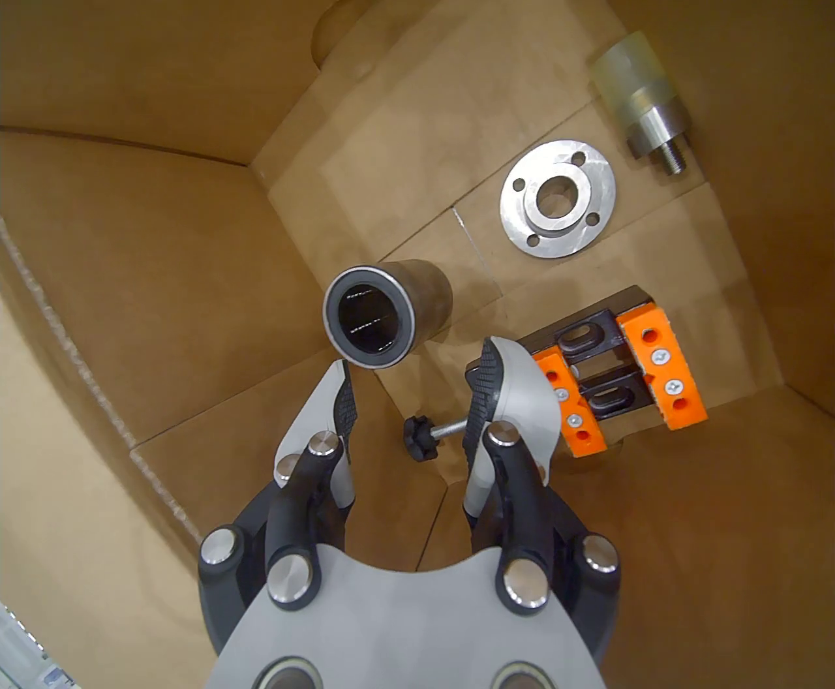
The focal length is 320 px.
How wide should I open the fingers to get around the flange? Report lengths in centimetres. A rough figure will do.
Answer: 6
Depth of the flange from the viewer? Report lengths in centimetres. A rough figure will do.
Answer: 17
